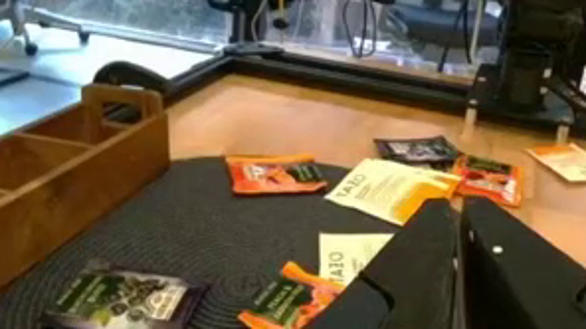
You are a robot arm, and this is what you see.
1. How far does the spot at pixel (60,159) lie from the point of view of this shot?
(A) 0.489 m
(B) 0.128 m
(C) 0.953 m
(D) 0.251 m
(A) 0.489 m
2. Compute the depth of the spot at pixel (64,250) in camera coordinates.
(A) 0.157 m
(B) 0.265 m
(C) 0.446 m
(C) 0.446 m
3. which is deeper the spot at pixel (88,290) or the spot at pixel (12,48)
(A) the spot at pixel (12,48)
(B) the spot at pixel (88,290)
(A) the spot at pixel (12,48)
